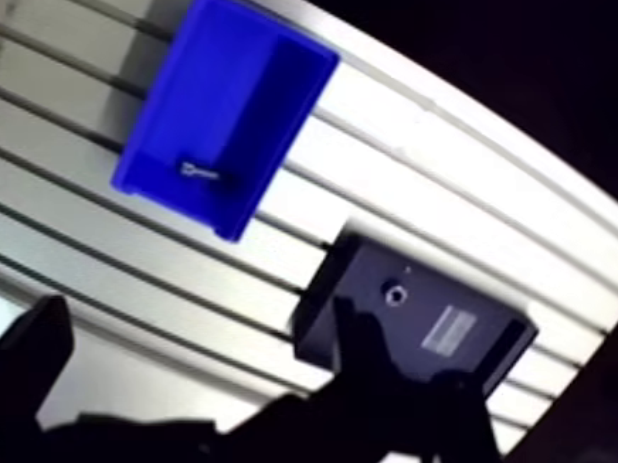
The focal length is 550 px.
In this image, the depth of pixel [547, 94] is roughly 4 ft.
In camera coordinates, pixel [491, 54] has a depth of 4 ft.
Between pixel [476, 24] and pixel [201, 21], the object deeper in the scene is pixel [476, 24].
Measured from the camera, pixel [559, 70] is 4 ft away.
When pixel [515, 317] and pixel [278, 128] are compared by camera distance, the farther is pixel [515, 317].
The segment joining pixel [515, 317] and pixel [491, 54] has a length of 3 ft.
